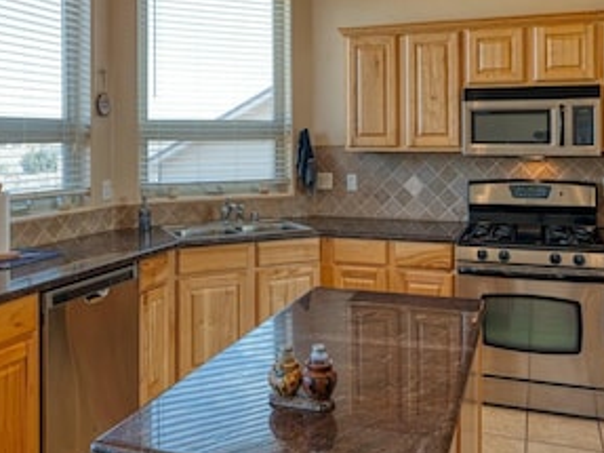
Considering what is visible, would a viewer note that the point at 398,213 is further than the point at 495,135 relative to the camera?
Yes

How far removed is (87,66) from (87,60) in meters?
0.04

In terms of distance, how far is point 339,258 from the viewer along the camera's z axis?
391cm

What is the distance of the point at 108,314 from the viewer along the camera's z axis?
3003 millimetres

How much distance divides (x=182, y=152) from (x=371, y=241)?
137 centimetres

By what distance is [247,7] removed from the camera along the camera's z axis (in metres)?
4.21

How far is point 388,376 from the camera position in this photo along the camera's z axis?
154 centimetres

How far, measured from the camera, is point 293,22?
14.2 ft

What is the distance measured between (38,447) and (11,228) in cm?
108

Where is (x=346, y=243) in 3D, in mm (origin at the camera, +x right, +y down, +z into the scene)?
(275, 85, 3884)

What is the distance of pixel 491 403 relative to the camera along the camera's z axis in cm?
366

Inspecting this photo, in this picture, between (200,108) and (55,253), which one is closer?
(55,253)

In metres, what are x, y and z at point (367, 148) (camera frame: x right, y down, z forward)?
(0.43, -0.52, 4.05)

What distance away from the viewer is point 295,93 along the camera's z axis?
4.40m

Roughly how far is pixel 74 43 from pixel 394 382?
9.75ft

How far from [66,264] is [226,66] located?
185cm

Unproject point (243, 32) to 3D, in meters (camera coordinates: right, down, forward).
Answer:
(-0.40, -1.34, 4.21)

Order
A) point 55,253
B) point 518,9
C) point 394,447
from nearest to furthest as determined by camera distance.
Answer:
point 394,447, point 55,253, point 518,9

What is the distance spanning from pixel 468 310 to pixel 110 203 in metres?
2.54

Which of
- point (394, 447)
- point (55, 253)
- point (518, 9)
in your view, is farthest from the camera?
point (518, 9)

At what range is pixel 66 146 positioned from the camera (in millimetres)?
3637

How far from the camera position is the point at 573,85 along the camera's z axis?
137 inches

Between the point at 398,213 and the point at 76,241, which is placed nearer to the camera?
the point at 76,241
